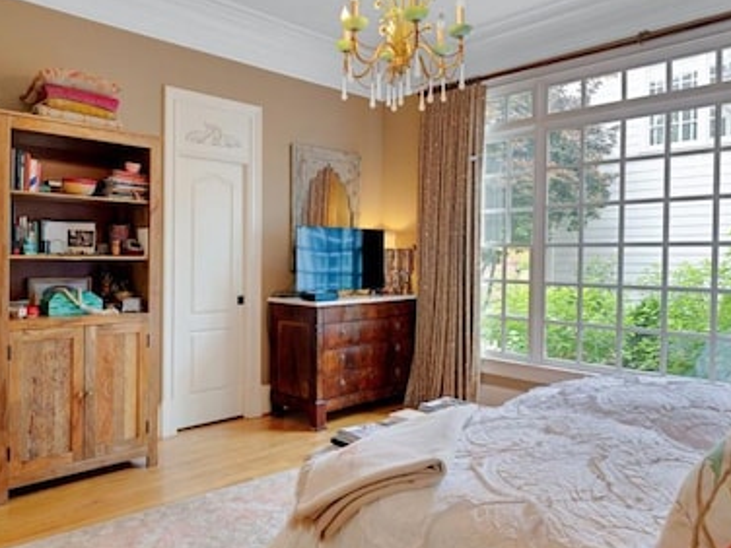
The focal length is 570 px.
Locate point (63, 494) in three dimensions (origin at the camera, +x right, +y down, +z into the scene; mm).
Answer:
(-1627, 1186, 3099)

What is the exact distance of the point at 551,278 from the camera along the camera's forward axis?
14.8ft

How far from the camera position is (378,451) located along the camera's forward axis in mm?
1647

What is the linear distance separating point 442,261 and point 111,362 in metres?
2.72

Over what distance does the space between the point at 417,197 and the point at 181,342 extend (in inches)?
94.6

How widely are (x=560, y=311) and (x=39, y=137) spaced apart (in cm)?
375

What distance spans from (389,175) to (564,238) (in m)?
1.81

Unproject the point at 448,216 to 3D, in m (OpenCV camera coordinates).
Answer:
(0.70, -0.49, 4.88)

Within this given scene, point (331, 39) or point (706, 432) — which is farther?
point (331, 39)

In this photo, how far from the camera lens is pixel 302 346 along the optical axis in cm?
447

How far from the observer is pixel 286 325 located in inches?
181

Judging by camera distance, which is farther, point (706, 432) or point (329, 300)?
point (329, 300)

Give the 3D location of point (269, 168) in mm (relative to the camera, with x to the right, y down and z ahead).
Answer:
(-798, -878, 4735)

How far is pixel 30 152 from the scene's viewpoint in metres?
3.47

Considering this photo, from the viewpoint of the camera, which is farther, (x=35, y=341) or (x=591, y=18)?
(x=591, y=18)

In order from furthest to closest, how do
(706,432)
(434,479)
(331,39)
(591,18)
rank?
(331,39) > (591,18) > (706,432) > (434,479)

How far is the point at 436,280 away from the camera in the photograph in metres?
4.95

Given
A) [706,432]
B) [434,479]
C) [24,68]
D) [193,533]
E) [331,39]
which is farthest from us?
[331,39]

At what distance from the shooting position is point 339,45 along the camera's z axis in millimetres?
2412

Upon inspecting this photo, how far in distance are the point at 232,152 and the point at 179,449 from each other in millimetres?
2226

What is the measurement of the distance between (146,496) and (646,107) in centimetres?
401

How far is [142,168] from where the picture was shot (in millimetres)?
3617

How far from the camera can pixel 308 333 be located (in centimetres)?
443
